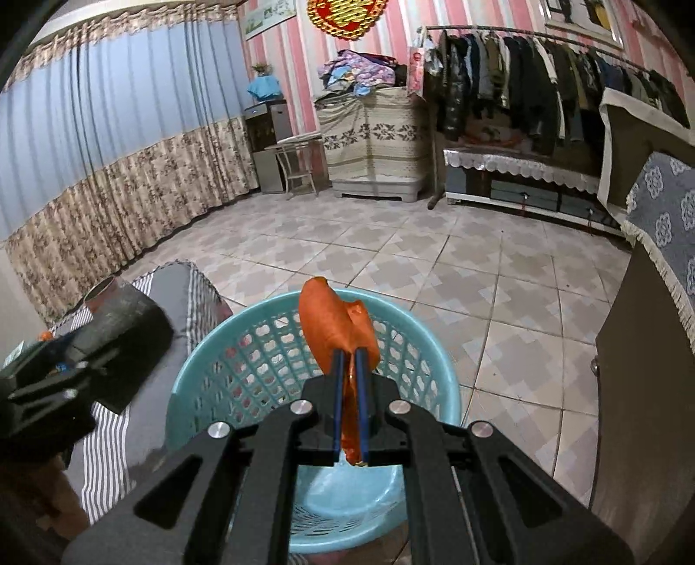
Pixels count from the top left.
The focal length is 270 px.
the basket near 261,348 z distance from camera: 29 cm
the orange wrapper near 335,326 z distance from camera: 12 cm
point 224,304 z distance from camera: 57 cm
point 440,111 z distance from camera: 155 cm
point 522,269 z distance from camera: 108 cm
